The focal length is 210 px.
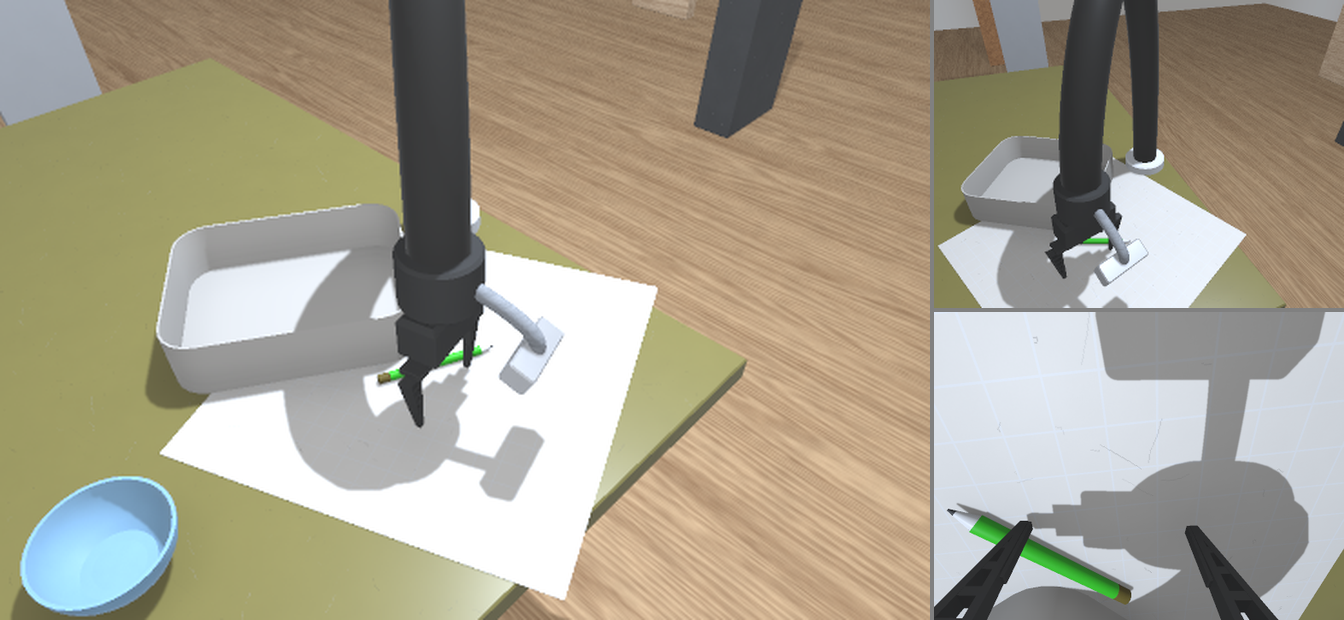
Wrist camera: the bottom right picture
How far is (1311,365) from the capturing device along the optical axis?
8.9 centimetres

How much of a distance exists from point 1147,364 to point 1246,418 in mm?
50

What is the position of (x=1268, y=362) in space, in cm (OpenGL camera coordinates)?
(4.9, 4.0, -8.6)

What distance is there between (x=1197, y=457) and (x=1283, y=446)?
0.133 ft

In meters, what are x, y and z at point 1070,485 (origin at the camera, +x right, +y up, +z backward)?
(-0.035, -0.010, -0.099)

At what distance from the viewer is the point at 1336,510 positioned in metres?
0.132

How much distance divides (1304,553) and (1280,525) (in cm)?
3.8

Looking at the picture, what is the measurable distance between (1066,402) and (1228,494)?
0.307 ft

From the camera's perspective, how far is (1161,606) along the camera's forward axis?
16.2 centimetres

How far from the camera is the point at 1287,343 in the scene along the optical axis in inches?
3.28

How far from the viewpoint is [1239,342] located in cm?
8.0

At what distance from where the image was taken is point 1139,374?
0.080m

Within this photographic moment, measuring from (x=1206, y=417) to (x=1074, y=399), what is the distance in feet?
0.186

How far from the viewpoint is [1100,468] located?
97mm

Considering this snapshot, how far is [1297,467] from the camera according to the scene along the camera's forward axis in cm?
11.3

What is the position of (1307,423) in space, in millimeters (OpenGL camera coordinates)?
(74, 19, -101)

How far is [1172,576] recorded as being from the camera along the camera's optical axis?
145 millimetres
